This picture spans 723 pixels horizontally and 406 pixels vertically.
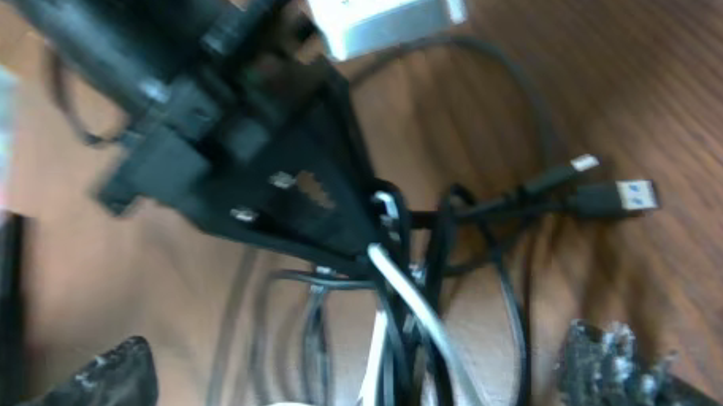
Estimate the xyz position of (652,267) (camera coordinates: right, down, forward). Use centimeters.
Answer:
(11.3, 2.5, 20.2)

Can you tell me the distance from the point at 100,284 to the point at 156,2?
1.024 feet

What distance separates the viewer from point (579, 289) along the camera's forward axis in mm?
214

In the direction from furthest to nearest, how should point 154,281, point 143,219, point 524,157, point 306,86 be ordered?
point 143,219 > point 154,281 > point 524,157 > point 306,86

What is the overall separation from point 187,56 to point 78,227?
36.8 centimetres

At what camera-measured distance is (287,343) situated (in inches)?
11.19

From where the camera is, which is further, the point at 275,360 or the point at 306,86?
the point at 275,360

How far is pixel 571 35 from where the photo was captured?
25.9cm

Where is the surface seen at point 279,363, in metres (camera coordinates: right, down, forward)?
(-0.045, 0.088, 0.283)

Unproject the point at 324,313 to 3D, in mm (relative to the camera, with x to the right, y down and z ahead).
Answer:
(-20, 59, 278)

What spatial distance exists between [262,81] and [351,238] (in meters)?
0.07

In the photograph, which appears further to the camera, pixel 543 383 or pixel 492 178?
pixel 492 178

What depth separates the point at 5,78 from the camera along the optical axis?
0.78 m

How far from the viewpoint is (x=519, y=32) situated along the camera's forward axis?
0.28 meters

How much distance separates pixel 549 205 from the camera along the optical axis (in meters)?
0.23

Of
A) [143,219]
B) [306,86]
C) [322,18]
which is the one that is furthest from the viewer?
[143,219]

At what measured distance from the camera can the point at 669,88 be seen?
0.734 feet

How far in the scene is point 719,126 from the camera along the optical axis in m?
0.21

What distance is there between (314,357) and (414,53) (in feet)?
0.61

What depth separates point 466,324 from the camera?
0.768ft

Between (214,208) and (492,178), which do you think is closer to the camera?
(214,208)

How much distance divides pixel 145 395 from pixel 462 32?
0.872 feet

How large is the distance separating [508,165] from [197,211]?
0.15 metres
